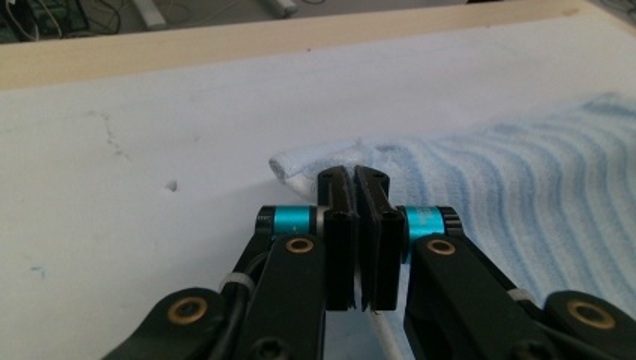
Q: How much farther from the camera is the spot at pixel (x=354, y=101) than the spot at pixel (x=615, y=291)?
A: 58 mm
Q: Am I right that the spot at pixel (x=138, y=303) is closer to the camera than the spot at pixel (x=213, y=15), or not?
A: yes
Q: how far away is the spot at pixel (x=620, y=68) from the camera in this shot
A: 323 mm
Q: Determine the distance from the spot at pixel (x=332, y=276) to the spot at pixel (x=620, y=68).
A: 406 mm
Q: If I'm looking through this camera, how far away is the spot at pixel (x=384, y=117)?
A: 215 mm
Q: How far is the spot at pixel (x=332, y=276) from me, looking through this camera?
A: 82 mm
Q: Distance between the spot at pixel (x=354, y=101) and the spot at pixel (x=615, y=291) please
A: 176 mm
